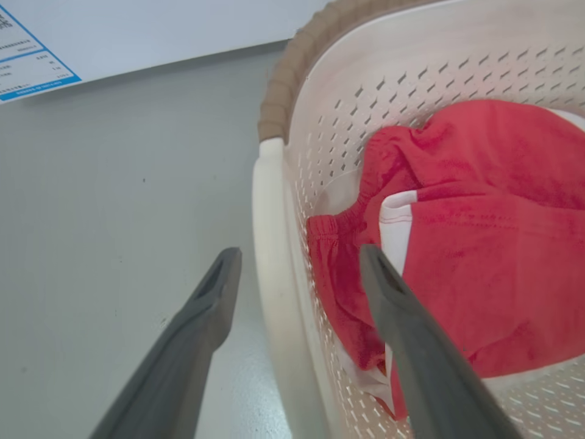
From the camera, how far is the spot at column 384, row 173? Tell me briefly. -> 0.203 metres from the camera.
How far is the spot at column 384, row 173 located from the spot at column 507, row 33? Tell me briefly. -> Estimated: 0.101 metres.
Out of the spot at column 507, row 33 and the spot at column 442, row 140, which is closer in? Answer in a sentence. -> It's the spot at column 507, row 33.
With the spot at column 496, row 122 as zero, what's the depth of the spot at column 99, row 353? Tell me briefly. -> Looks like 0.053 metres.
